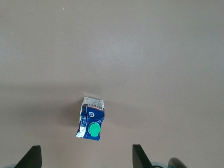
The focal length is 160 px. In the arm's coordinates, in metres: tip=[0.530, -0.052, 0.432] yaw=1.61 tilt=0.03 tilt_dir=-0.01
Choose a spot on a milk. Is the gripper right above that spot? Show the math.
Milk: at (91, 123)
Spot straight below the gripper: (93, 89)
Gap right in the picture ~ -0.003 m
Gap up in the picture ~ -0.063 m
Picture right, in the arm's axes = (cos(yaw), sin(yaw)) = (cos(1.61), sin(1.61)) = (-0.039, 0.999)
Picture up, in the arm's axes = (-sin(yaw), cos(yaw)) = (-0.999, -0.039)
Move = gap right * picture right + gap up * picture up = -0.003 * (-0.039, 0.999) + (-0.063) * (-0.999, -0.039) = (0.063, -0.001) m
Goal = tip + move = (0.530, -0.052) + (0.063, -0.001) = (0.593, -0.053) m
Length of the move = sqrt(0.063**2 + (-0.001)**2) = 0.063 m
Lined up (within 0.02 m)? 0.063 >= 0.02, so no
